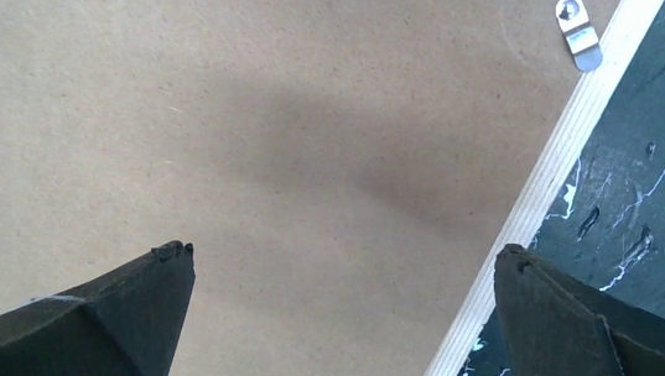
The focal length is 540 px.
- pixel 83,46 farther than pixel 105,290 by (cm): 9.4
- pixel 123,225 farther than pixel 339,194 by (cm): 3.1
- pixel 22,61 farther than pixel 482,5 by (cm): 4.8
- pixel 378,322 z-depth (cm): 21.3
